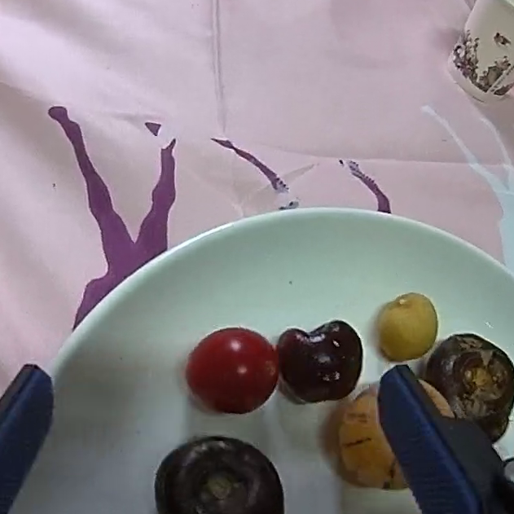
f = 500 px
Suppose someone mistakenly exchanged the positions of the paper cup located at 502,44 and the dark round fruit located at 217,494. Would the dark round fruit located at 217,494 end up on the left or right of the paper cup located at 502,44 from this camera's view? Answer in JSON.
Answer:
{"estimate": "right"}
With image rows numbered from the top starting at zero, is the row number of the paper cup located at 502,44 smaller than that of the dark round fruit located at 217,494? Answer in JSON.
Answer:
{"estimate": "yes"}
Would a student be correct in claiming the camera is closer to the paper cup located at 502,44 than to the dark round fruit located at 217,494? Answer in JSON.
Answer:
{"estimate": "no"}
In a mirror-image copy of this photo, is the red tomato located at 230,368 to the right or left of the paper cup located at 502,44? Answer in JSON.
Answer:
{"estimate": "right"}
